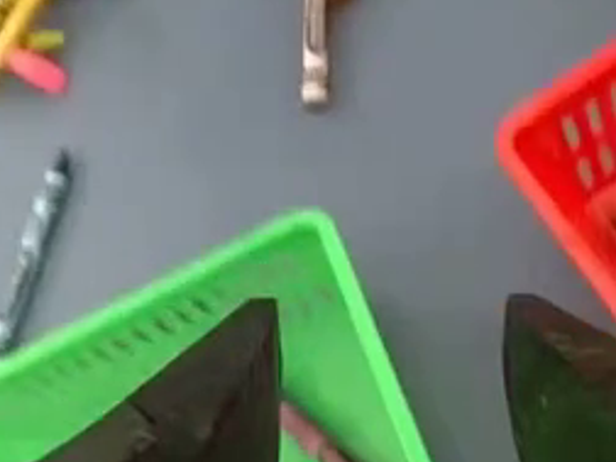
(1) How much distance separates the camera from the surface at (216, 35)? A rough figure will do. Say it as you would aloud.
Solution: Thirty centimetres
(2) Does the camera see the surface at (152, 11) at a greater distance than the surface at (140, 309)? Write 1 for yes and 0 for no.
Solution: 1
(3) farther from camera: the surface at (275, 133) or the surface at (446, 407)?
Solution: The surface at (275, 133)
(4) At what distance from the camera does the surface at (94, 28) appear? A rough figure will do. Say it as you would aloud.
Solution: Thirty-three centimetres
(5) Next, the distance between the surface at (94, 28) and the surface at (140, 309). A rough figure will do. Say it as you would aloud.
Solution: Sixteen centimetres
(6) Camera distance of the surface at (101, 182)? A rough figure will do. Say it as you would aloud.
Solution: Thirty centimetres
